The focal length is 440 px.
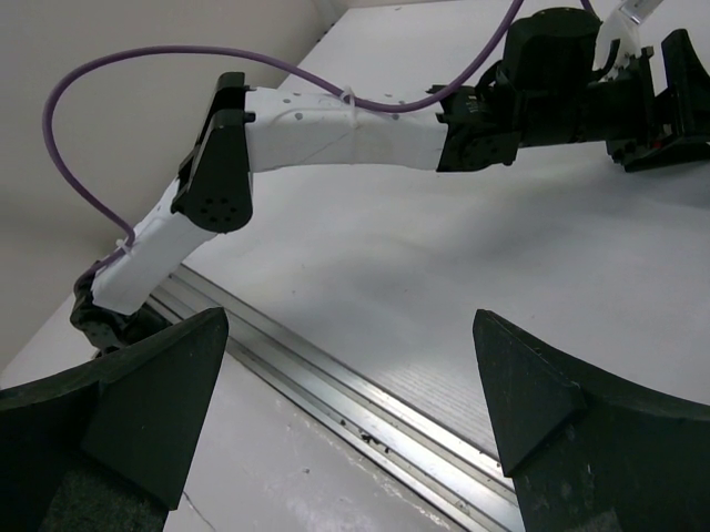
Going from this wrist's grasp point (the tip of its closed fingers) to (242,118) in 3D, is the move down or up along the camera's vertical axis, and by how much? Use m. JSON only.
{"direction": "up", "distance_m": 0.136}

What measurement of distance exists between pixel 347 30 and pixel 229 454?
86.4cm

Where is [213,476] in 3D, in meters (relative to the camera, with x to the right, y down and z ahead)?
(-0.169, 0.238, 0.482)

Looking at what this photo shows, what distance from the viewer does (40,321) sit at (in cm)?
78.4

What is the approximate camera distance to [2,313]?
737mm

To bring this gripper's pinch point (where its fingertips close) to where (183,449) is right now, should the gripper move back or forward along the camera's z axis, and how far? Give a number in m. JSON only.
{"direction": "back", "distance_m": 0.033}

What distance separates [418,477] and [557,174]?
37.0 cm

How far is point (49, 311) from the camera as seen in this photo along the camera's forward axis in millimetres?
790

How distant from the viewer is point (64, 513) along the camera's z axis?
0.074 metres

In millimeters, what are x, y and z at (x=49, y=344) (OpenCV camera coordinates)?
(-553, 143, 755)

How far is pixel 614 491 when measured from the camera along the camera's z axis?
2.63 inches

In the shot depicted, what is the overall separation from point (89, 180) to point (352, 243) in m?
0.524

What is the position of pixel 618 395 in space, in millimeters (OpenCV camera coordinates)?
(45, 23, 76)

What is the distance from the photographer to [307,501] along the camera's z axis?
0.424 meters

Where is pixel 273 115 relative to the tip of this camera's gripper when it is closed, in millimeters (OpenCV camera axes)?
(-69, -140, 208)

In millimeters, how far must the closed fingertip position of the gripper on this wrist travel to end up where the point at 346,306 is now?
393

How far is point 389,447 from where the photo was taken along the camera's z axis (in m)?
0.425

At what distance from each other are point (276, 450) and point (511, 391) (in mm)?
417

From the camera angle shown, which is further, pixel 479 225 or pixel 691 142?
pixel 479 225

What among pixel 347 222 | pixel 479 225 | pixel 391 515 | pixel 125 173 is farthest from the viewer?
pixel 125 173

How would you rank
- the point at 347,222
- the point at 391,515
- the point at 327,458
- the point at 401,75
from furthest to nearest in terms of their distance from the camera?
the point at 401,75 > the point at 347,222 > the point at 327,458 > the point at 391,515

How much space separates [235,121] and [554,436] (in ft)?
1.086

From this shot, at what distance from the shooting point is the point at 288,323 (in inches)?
22.22

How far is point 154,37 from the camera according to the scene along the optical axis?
78.5 cm

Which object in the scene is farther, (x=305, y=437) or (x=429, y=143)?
(x=305, y=437)

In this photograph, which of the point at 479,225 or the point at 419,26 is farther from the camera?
the point at 419,26
